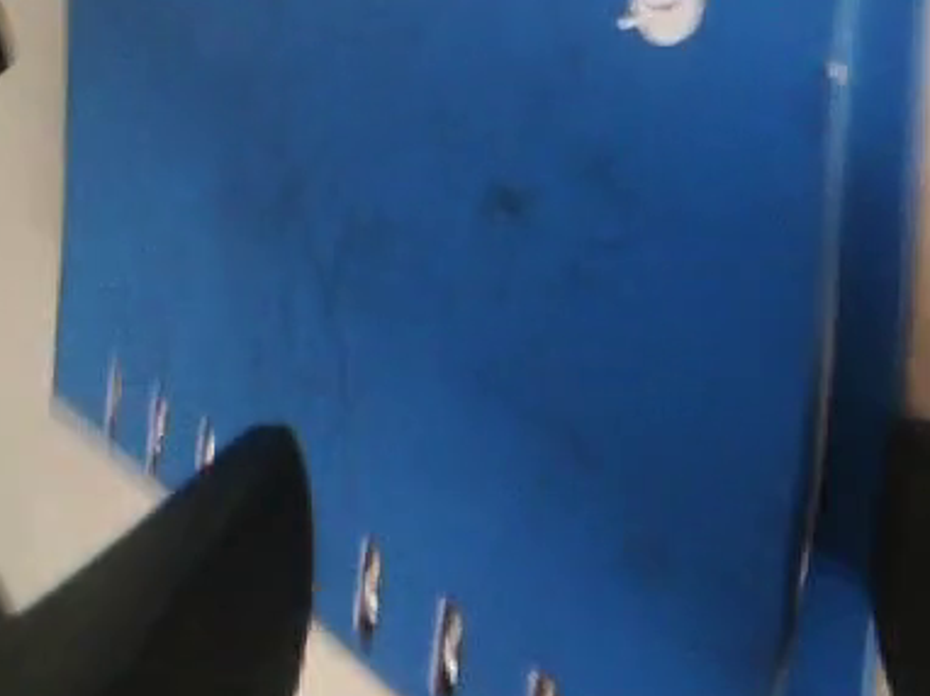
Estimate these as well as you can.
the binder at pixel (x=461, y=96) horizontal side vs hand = Left
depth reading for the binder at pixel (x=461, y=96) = 148 millimetres
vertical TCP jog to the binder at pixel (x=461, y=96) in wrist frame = Up by 31 millimetres
